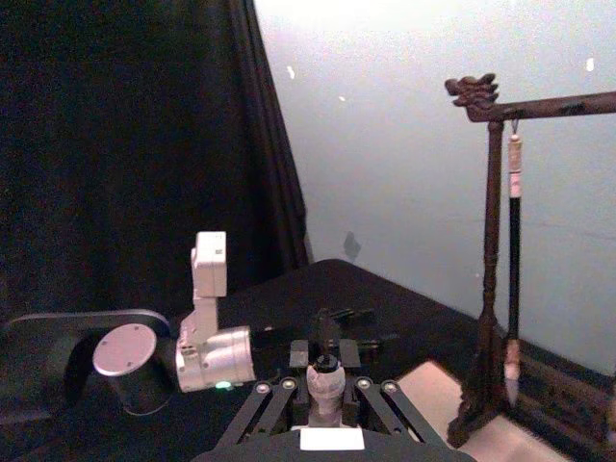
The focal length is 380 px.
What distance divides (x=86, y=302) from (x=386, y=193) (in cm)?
66.6

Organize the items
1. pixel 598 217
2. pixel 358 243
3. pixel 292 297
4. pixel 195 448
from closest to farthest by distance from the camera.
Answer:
pixel 598 217 → pixel 195 448 → pixel 292 297 → pixel 358 243

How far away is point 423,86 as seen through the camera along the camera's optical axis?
56.5 cm

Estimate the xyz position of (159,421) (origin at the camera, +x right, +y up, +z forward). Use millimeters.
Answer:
(-203, -263, 520)

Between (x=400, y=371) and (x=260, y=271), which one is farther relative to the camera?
(x=260, y=271)

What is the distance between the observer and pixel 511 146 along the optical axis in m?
0.296

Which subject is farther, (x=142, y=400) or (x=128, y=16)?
(x=128, y=16)

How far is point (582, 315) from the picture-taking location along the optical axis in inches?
18.26

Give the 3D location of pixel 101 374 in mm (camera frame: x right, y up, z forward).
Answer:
(-187, -132, 345)

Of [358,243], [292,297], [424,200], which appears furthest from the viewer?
[358,243]

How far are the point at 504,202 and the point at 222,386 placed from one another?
16.66 inches

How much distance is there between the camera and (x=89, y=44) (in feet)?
2.431

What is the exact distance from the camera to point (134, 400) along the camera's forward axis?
366mm

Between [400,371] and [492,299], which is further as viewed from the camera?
[400,371]

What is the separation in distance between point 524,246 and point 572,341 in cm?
13.3

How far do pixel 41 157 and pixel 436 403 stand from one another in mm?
804

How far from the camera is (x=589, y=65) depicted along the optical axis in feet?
1.249

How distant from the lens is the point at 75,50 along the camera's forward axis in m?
0.730

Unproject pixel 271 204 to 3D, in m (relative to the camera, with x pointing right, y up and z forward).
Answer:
(-0.088, 0.070, 0.989)

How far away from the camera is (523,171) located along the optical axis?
474 millimetres

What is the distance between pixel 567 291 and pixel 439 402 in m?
0.214

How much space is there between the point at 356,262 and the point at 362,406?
749 mm

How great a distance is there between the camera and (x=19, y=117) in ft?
2.296
